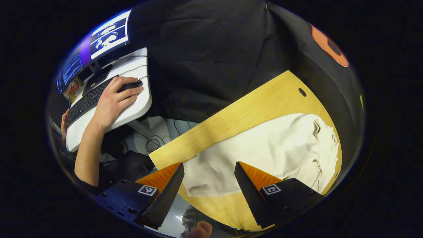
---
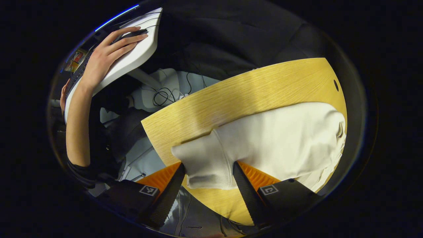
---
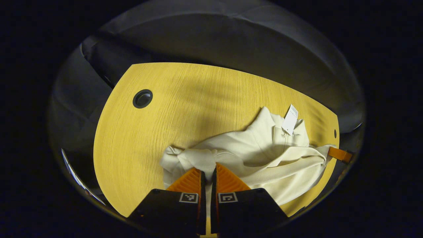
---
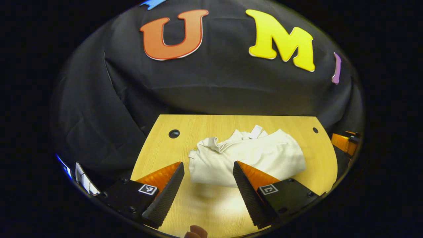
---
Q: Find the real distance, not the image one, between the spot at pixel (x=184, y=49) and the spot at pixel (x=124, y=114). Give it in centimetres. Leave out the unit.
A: 59.4
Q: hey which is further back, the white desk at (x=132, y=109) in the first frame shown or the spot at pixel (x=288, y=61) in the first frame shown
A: spot at pixel (x=288, y=61) in the first frame shown
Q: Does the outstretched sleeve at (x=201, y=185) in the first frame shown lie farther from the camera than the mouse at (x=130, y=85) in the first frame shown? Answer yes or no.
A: No
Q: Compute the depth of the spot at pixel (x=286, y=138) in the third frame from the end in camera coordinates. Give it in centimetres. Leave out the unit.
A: 13.8
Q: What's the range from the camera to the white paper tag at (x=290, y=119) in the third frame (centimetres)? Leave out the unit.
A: 21.3
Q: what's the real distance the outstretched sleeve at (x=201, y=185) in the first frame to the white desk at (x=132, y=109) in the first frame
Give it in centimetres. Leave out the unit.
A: 23.7
